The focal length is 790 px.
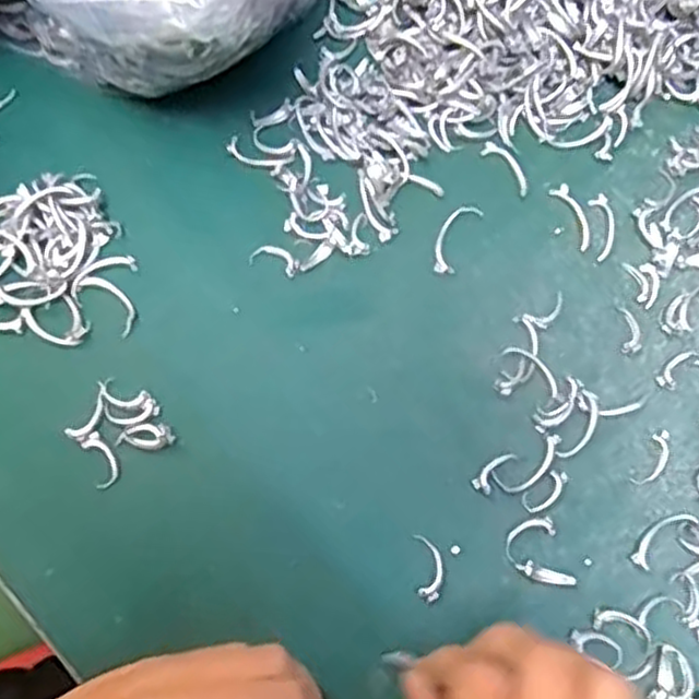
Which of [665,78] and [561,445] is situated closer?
[561,445]

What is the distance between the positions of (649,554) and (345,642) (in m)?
0.123

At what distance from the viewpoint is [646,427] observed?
1.052ft

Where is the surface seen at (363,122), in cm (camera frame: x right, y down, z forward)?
(0.6, -10.2, 35.5)

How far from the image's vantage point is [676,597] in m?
0.300

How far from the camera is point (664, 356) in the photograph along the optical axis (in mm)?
328

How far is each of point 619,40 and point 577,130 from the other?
0.043 m

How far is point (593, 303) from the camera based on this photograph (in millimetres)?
336

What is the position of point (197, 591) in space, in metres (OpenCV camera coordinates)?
(-0.059, 0.094, 0.306)

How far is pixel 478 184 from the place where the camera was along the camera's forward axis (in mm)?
352

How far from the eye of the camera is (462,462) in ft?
1.039

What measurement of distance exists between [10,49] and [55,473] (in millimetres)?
201

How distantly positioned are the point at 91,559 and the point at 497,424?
0.170 m

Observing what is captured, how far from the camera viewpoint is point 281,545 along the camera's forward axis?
1.021 feet

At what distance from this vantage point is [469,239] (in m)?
0.345

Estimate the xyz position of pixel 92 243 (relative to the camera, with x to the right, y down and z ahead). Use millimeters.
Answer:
(-111, -46, 340)

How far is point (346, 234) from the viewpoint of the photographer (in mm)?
343

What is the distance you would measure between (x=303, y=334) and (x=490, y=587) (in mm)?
127

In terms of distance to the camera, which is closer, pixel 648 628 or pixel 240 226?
pixel 648 628

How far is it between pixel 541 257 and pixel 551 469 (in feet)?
0.303

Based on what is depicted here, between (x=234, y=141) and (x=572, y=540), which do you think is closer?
(x=572, y=540)
